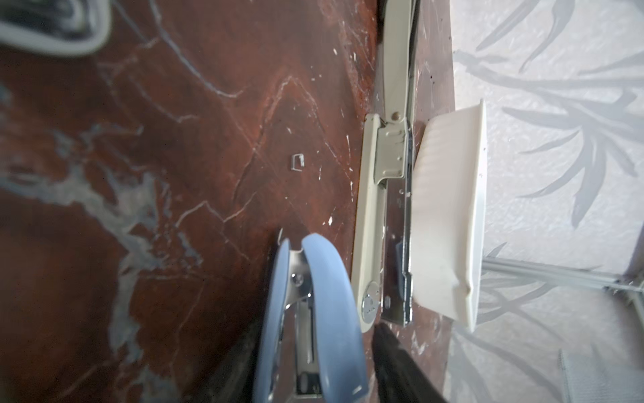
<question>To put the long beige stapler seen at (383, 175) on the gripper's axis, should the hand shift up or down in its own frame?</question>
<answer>up</answer>
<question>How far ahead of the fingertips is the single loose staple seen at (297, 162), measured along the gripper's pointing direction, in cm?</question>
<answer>about 5.1 cm</answer>
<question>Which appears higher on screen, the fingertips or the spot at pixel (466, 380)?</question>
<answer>the fingertips</answer>
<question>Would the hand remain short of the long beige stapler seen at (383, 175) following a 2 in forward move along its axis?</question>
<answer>yep</answer>
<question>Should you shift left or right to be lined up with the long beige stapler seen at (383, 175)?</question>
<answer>right</answer>
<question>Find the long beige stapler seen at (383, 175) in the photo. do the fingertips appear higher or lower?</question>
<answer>lower</answer>
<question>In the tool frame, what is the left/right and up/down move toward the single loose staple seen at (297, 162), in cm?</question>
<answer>left: 0.7 cm / up: 5.3 cm</answer>
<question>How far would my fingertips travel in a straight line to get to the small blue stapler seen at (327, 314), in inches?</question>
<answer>about 0.8 in</answer>
